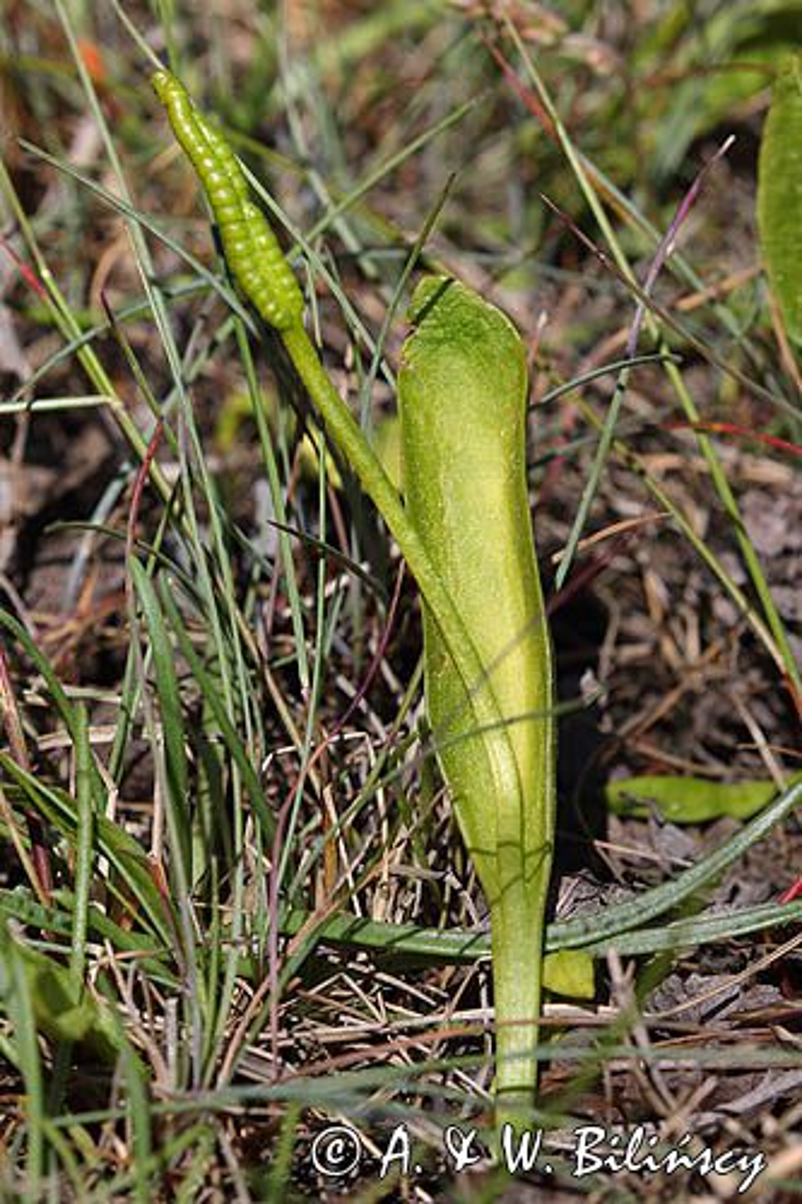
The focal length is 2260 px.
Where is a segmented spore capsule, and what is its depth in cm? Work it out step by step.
Location: (234, 210)
Opposite edges: (162, 71), (292, 326)
Apparent span = √((292 - 162)² + (326 - 71)²) = 286 px
True span ≈ 3.0 cm
Depth = focal length · true span / apparent span = 2260 · 3.0 / 286 = 23.7 cm
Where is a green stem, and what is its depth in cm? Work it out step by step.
Location: (506, 788)
Opposite edges: (297, 326), (528, 1106)
Apparent span = √((528 - 297)² + (1106 - 326)²) = 813 px
True span ≈ 8.4 cm
Depth = focal length · true span / apparent span = 2260 · 8.4 / 813 = 23.4 cm
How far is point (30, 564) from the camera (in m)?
0.306
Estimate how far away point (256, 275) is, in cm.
23.9
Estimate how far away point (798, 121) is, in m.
0.292
